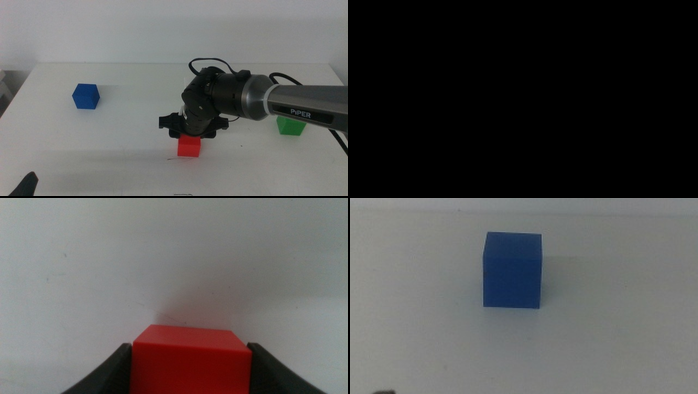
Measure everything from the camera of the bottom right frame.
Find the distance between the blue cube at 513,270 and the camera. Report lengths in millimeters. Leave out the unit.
416

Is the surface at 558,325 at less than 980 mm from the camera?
yes

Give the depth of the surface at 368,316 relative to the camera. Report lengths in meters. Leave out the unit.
0.426

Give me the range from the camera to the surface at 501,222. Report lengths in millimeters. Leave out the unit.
604

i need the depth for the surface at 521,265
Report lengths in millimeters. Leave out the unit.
413

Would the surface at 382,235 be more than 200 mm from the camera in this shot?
yes

